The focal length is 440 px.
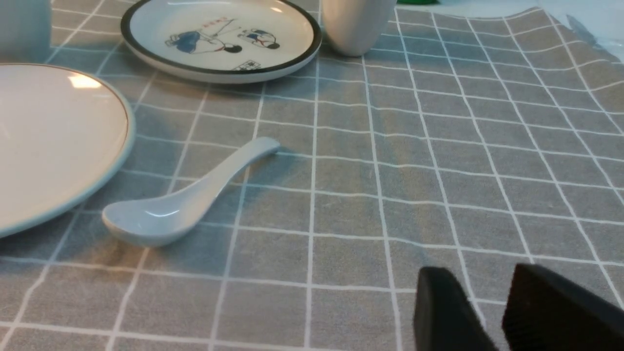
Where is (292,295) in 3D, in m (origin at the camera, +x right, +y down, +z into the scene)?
(-0.017, 0.064, 0.254)

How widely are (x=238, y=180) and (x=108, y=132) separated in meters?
0.096

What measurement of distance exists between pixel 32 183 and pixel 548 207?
35.8cm

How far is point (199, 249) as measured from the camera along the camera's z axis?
270mm

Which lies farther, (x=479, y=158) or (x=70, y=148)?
(x=479, y=158)

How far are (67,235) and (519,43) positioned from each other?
52.1 cm

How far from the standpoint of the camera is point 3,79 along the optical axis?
340 millimetres

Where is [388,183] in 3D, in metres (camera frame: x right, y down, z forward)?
(0.051, 0.000, 0.334)

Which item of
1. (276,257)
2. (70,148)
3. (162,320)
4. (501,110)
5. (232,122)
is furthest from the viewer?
(501,110)

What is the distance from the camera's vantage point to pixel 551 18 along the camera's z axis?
22.05 inches

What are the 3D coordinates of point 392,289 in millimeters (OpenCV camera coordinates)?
(43, 63, 265)

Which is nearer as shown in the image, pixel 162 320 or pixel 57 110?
pixel 162 320

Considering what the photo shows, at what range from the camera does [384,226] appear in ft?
0.987

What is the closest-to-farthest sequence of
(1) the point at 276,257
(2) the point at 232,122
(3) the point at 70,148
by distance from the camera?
(1) the point at 276,257 → (3) the point at 70,148 → (2) the point at 232,122

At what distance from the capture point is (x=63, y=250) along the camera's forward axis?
0.257 metres

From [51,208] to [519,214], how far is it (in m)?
0.307

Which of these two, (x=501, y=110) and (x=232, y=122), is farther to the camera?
(x=501, y=110)

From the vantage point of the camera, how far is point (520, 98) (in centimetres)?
44.9

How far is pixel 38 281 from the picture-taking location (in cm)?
24.1

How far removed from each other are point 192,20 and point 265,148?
0.746 ft

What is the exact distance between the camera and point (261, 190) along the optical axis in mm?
313

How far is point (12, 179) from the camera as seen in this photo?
282 millimetres

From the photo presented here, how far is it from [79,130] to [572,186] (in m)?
0.378
